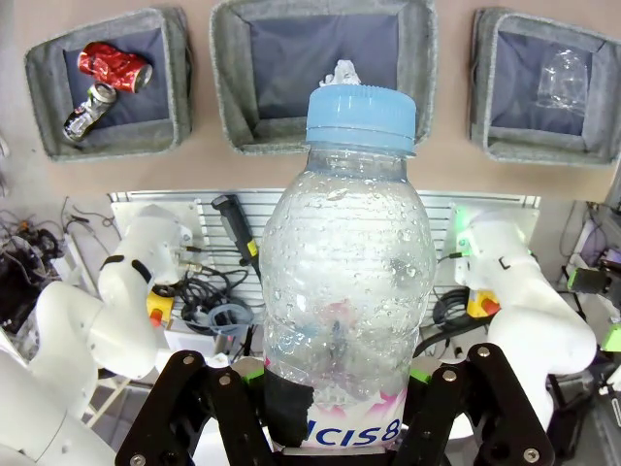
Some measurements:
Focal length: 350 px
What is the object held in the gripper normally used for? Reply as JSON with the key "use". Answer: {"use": "holding drinks"}
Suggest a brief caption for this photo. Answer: Robot sorting recyclables into bins
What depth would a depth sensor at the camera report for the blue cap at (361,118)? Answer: About 0.091 m
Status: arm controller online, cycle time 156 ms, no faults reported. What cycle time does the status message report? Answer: The reported cycle time is 156 ms.
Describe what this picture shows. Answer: A black gripper holds a clear plastic bottle with a light blue cap in front of three grey fabric bins, with white robot arms on either side.
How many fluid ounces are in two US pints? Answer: Two US pints are 32 US fluid ounces.
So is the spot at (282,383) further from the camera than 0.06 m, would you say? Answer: Yes
